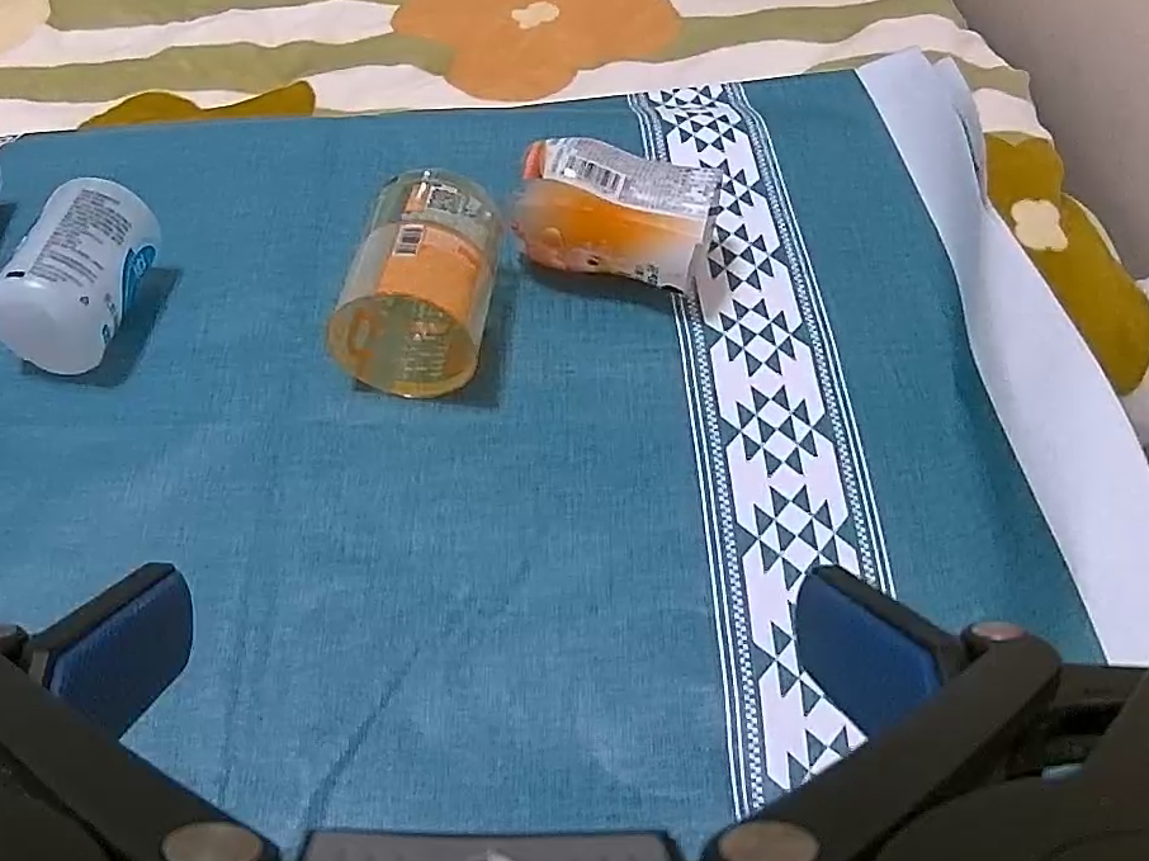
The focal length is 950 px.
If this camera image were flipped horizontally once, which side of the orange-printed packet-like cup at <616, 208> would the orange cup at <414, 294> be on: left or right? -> right
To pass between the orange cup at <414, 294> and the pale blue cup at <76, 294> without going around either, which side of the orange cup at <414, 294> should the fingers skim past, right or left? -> left
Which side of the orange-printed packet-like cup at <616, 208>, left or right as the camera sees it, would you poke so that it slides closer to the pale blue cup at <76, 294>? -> right
